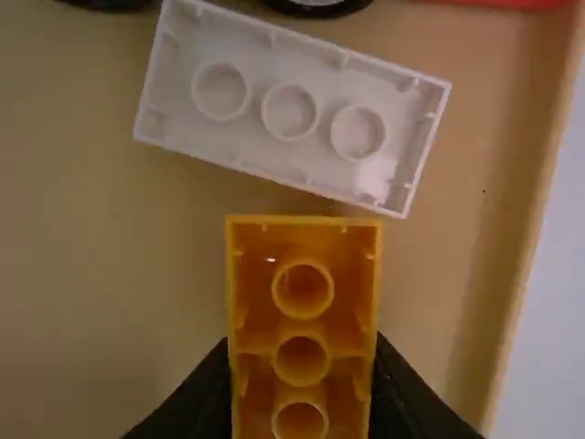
the upturned white block at 288,114 from gripper fingertips ... 6cm
Cam-frame TCP up/down to face the yellow block at 302,329 ... Up
